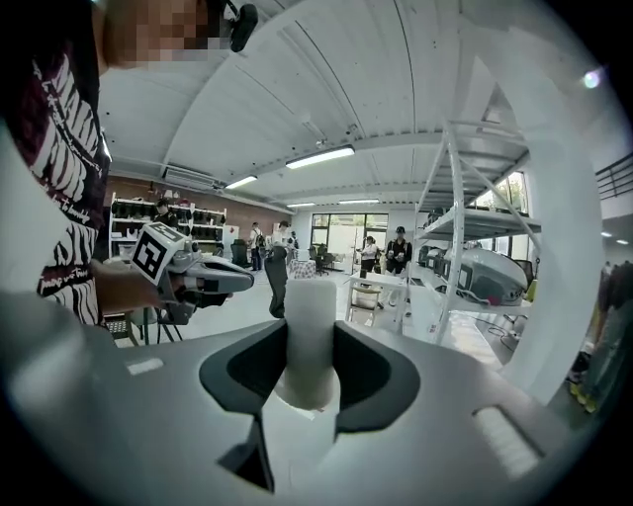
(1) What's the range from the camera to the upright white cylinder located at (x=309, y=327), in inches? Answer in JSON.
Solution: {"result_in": 3.4}
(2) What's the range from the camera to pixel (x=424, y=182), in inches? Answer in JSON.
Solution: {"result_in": 119.6}
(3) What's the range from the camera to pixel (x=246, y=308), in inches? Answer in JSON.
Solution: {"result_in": 94.3}
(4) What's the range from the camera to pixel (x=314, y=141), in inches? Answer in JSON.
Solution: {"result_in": 86.8}
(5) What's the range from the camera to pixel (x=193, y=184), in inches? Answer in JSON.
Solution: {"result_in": 134.8}
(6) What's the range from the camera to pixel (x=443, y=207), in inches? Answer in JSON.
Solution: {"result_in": 63.7}
